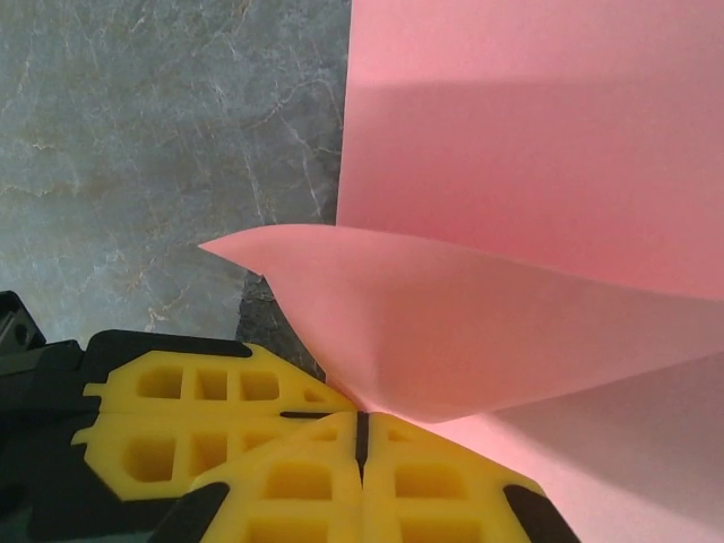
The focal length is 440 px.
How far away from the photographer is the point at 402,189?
0.310 feet

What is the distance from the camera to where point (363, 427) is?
0.082m

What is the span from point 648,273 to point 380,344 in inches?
1.90

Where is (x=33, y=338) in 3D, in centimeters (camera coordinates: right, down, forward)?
(-10.0, 2.1, 13.1)

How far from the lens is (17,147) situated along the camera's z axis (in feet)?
0.708

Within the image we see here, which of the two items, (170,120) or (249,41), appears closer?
(249,41)

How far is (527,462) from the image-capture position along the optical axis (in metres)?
0.094

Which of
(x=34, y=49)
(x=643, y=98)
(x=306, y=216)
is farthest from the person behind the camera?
(x=34, y=49)

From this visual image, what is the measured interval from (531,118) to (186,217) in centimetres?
11.3

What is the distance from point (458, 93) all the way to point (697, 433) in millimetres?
72

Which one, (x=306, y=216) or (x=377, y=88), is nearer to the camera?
(x=377, y=88)

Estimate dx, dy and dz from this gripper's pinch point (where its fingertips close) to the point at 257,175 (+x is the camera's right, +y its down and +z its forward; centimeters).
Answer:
(-3.0, -6.0, 2.7)

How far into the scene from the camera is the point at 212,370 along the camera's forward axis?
0.368ft

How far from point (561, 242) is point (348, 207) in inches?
1.88

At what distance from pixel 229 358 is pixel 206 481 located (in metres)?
0.055

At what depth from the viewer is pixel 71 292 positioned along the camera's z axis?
0.743 feet

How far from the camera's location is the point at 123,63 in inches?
5.63

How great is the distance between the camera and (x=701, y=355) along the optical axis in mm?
68

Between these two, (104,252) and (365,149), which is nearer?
(365,149)

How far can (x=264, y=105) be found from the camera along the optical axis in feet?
0.365

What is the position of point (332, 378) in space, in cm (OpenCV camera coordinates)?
(-0.9, 3.0, 12.1)

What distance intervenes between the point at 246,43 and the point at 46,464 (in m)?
0.101

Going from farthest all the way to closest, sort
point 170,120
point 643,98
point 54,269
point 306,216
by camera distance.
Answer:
point 54,269, point 170,120, point 306,216, point 643,98

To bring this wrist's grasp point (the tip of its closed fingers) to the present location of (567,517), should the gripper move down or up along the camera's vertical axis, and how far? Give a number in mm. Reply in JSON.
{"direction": "down", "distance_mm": 17}

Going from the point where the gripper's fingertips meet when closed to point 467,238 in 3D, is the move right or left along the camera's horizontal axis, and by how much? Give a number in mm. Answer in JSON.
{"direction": "right", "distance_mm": 20}

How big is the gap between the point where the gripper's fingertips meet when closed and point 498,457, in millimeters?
30

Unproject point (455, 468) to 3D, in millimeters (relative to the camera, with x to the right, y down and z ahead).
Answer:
(14, 32, 69)
